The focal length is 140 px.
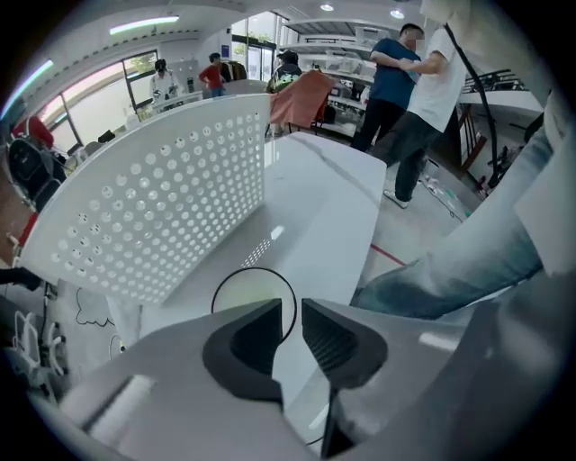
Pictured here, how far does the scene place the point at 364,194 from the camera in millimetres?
373

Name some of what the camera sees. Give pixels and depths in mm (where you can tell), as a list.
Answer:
- white table [315, 216]: 313 mm
- white perforated basket [162, 208]

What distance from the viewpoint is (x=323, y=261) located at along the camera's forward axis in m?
0.25

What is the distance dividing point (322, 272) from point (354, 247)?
0.09 m

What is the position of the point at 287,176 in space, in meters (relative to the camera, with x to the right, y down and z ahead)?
(-0.010, -0.169, 0.397)

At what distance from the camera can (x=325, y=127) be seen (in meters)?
1.82

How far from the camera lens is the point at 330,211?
12.81 inches

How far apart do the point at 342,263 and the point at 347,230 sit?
0.08 metres

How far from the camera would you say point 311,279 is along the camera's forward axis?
0.23 meters

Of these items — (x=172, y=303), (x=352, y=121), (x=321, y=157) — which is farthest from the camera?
(x=352, y=121)

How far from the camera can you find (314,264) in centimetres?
24.9

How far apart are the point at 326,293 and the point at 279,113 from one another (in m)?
1.76

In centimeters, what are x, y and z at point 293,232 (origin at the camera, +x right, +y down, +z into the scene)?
(0.6, 0.4, 28.4)

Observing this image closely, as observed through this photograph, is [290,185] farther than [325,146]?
No

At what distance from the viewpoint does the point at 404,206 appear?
1.11m

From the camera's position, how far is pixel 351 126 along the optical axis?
1.69 m

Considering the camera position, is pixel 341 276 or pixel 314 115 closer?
pixel 341 276

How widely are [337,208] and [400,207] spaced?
1.28 metres
